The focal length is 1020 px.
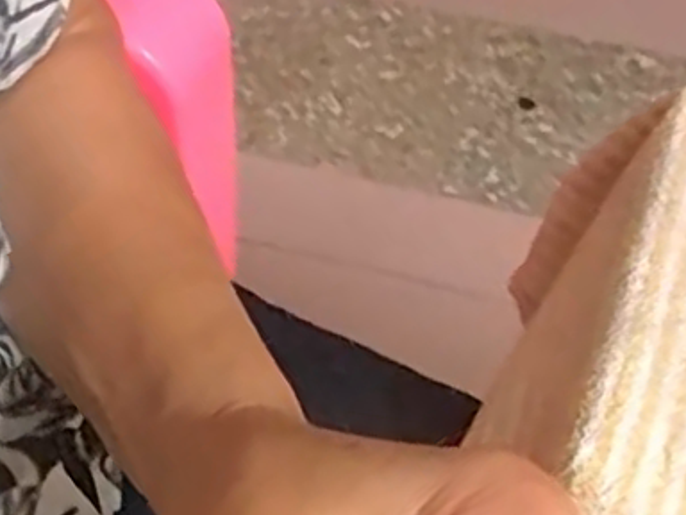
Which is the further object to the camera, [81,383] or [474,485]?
[81,383]

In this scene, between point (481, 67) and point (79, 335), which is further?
point (481, 67)

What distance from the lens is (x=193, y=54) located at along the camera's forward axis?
41.3 centimetres

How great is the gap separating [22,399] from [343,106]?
2.560 feet

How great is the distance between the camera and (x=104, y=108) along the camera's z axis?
312mm

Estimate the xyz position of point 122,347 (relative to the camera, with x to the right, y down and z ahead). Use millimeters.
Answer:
(-55, 23, 253)

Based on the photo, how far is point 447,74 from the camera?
3.589 ft

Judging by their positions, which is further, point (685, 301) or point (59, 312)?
point (685, 301)

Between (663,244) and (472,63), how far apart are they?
0.782 m

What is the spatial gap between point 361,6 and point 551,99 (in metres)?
0.231

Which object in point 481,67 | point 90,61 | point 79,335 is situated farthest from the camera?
point 481,67

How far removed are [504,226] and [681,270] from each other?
2.046 ft

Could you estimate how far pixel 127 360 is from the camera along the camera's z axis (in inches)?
9.86

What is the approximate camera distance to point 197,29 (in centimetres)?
40.7

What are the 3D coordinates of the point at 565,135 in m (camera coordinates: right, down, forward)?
(0.223, -0.123, 1.081)

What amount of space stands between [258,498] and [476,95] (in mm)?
942

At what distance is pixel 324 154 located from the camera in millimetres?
1041

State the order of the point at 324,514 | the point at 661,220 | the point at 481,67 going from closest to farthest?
the point at 324,514
the point at 661,220
the point at 481,67

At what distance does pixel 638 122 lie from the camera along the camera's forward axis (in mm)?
422

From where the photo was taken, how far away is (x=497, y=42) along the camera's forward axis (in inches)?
44.49

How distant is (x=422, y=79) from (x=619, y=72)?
8.68 inches

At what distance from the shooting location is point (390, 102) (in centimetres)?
107.7

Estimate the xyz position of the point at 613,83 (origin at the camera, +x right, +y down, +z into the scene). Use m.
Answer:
(0.282, -0.183, 1.131)
